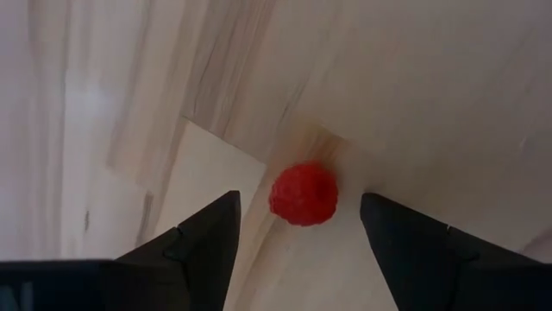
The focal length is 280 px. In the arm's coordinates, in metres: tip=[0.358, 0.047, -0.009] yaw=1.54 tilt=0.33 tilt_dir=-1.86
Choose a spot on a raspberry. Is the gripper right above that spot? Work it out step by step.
Raspberry: pixel (303, 193)
Spot straight below the gripper: (303, 207)
Error right in the picture ≈ 0.003 m
Error up in the picture ≈ 0.009 m
Picture right, in the arm's axes = (cos(yaw), sin(yaw)) = (cos(1.54), sin(1.54)) = (0.031, 1.000)
Picture up, in the arm's axes = (-sin(yaw), cos(yaw)) = (-1.000, 0.031)
Move = error right * picture right + error up * picture up = 0.003 * (0.031, 1.000) + 0.009 * (-1.000, 0.031) = (-0.009, 0.003) m
Target = tip + move = (0.358, 0.047) + (-0.009, 0.003) = (0.349, 0.050) m
Length of the move = sqrt((-0.009)^2 + 0.003^2) = 0.009 m
Lined up (within 0.02 m)? 0.009 < 0.02, so yes
